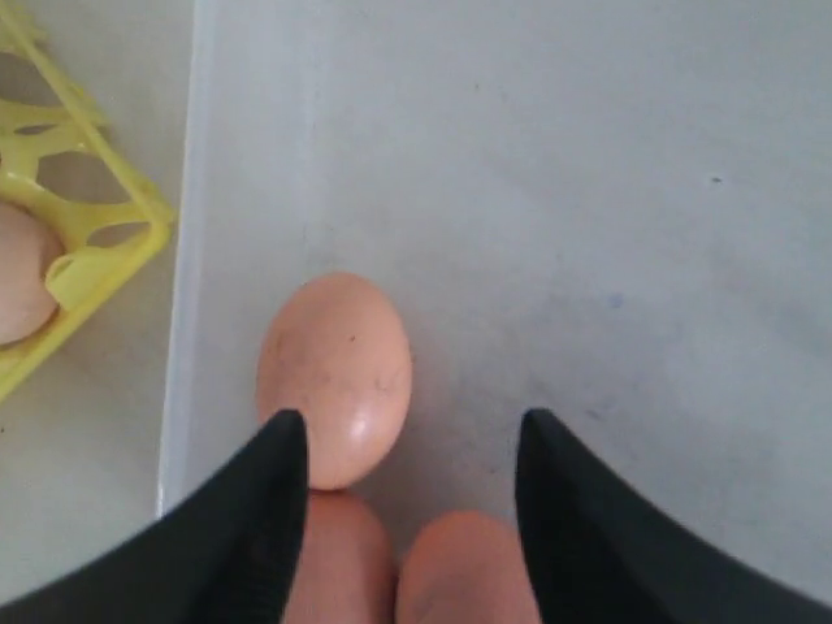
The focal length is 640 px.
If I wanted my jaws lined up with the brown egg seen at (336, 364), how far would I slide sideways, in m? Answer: left by 0.018 meters
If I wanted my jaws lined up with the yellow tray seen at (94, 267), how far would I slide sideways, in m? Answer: left by 0.096 meters
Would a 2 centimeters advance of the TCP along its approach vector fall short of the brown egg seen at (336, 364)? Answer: yes
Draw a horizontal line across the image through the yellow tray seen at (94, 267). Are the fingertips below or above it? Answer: below
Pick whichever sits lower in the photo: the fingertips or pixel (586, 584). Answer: pixel (586, 584)
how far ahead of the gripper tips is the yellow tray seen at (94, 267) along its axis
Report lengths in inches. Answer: roughly 3.4 inches
